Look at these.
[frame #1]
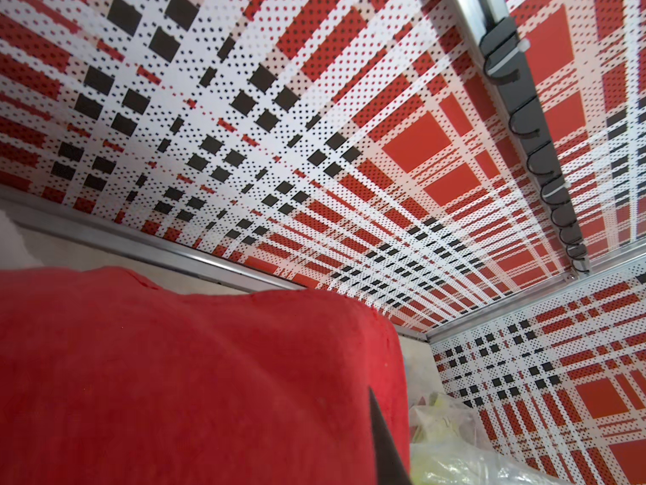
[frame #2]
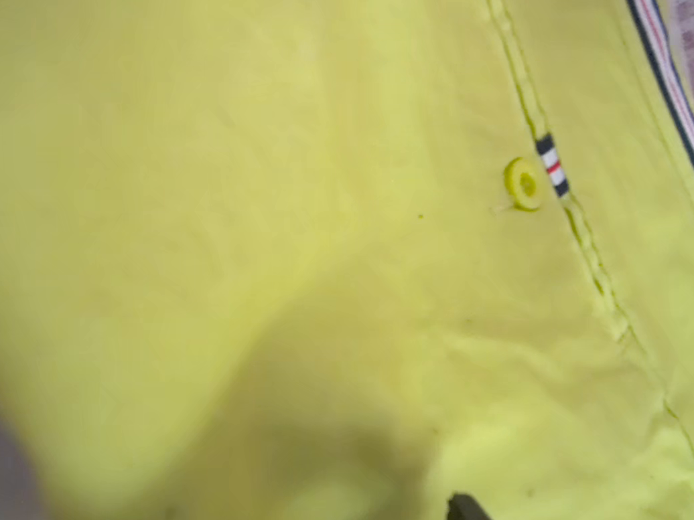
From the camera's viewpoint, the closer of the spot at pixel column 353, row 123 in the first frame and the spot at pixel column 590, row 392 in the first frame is the spot at pixel column 353, row 123 in the first frame.
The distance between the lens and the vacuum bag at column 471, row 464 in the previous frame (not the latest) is 37.2 cm.
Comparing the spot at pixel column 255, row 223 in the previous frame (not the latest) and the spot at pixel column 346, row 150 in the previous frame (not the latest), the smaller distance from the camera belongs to the spot at pixel column 346, row 150 in the previous frame (not the latest).
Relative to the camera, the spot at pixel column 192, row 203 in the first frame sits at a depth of 41.8 cm.
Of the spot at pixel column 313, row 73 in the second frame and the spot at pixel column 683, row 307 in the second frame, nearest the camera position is the spot at pixel column 313, row 73 in the second frame.
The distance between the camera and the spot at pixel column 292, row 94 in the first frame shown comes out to 30.5 cm.
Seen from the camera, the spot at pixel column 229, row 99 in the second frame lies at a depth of 8.2 cm.
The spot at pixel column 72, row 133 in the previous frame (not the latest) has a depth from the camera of 31.2 cm.
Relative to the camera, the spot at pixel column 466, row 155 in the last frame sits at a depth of 13.2 cm.
